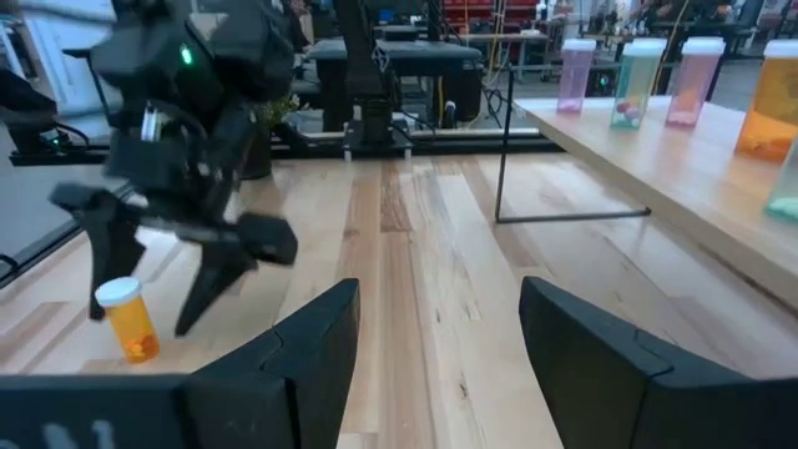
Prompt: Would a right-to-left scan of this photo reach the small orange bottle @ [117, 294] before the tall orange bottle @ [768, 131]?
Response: no

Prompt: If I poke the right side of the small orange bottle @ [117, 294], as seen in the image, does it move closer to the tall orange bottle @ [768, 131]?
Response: no

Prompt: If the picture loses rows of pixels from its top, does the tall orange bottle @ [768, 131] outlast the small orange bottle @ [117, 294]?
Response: no

